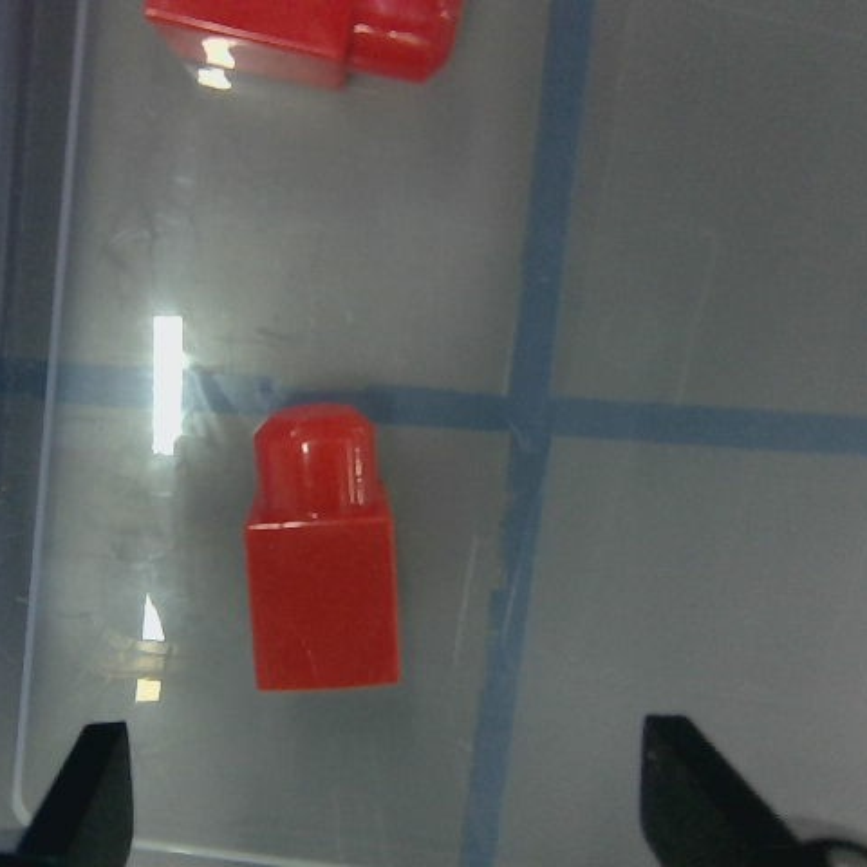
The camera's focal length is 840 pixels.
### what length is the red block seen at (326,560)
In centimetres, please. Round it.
6 centimetres, roughly.

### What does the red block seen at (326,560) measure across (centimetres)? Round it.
3 centimetres or so.

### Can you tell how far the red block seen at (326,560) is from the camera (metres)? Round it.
I'd estimate 0.17 metres.

